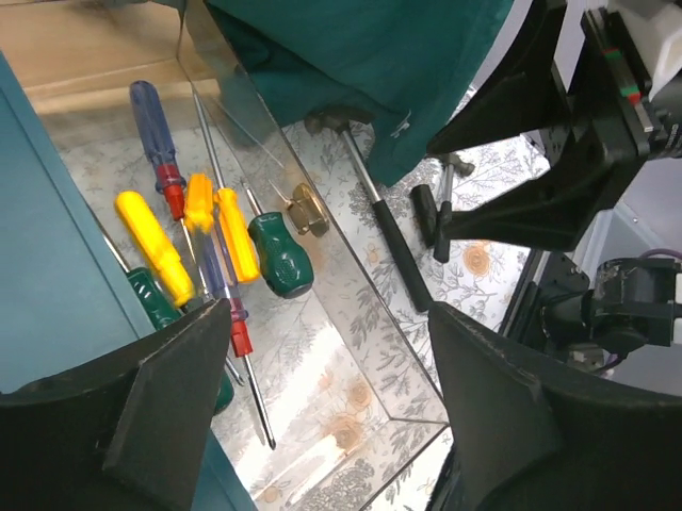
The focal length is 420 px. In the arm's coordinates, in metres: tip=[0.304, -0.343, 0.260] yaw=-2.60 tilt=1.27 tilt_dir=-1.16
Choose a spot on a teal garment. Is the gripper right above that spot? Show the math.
Teal garment: at (396, 59)
Where the gripper would land: (248, 355)
Offset right in the picture ≈ 0.104 m
Offset up in the picture ≈ 0.263 m
Picture right, in the arm's axes = (cos(yaw), sin(yaw)) = (cos(-2.60), sin(-2.60)) = (-0.857, -0.516)
Picture up, in the arm's axes = (-sin(yaw), cos(yaw)) = (0.516, -0.857)
Move = offset right × picture right + offset up × picture up = 0.104 × (-0.857, -0.516) + 0.263 × (0.516, -0.857) = (0.047, -0.279) m
Target = tip + move = (0.304, -0.343) + (0.047, -0.279) = (0.351, -0.622) m
Distance to move = √(0.047² + (-0.279)²) = 0.283 m
Lined up (within 0.02 m)? 0.283 ≥ 0.02, so no
